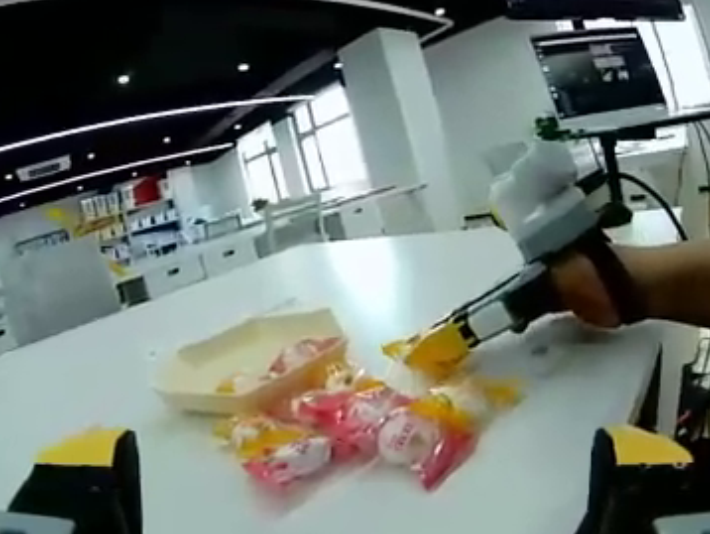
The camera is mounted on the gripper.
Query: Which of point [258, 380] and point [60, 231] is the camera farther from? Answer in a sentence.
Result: Of the two, point [258, 380] and point [60, 231], the farther is point [60, 231].
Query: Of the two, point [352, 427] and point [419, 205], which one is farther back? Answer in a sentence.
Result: In this photo, of point [352, 427] and point [419, 205], the more distant one is point [419, 205].
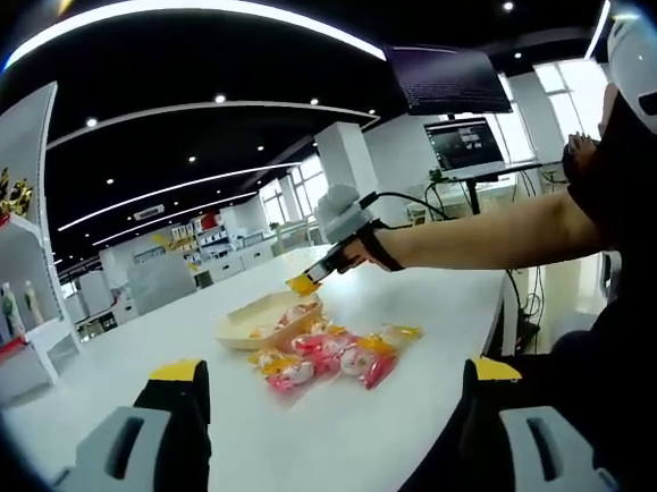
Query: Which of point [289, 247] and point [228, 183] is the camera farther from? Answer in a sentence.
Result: Of the two, point [289, 247] and point [228, 183], the farther is point [228, 183].
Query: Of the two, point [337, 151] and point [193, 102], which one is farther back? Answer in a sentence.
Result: In this photo, of point [337, 151] and point [193, 102], the more distant one is point [337, 151].
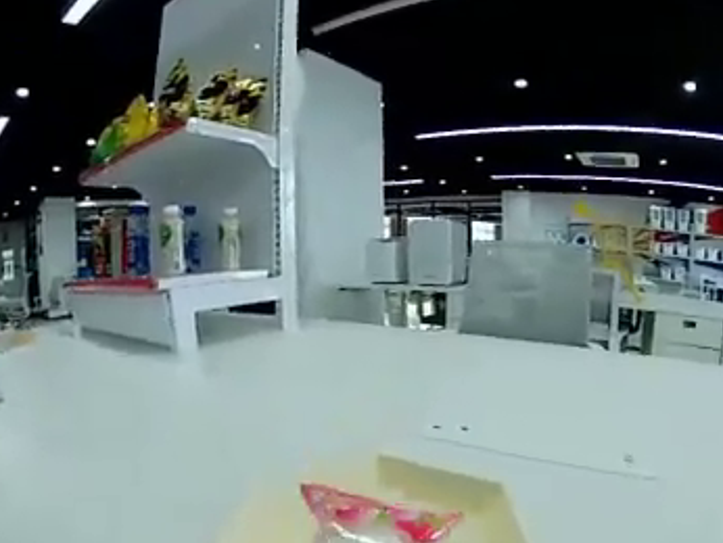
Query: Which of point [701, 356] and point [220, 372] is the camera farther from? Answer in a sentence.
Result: Of the two, point [701, 356] and point [220, 372], the farther is point [701, 356].
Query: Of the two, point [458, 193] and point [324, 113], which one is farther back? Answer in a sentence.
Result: In this photo, of point [458, 193] and point [324, 113], the more distant one is point [458, 193].
